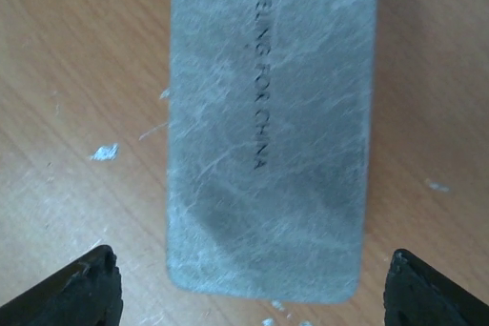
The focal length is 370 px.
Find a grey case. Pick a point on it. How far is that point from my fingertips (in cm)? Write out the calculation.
Where the fingertips would meet: at (252, 261), depth: about 9.6 cm
Grey case: at (273, 14), depth: about 11.5 cm
Forward = object depth - fingertip depth = 11.5 - 9.6 = 1.9 cm
Right of the fingertips: about 0.7 cm
Down from the fingertips: about -6.9 cm
Distance = sqrt(forward^2 + right^2 + down^2) = sqrt(1.9^2 + 0.7^2 + (-6.9)^2) = 7.2 cm
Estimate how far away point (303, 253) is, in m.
0.120
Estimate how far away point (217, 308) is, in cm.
16.0
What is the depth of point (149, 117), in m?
0.157
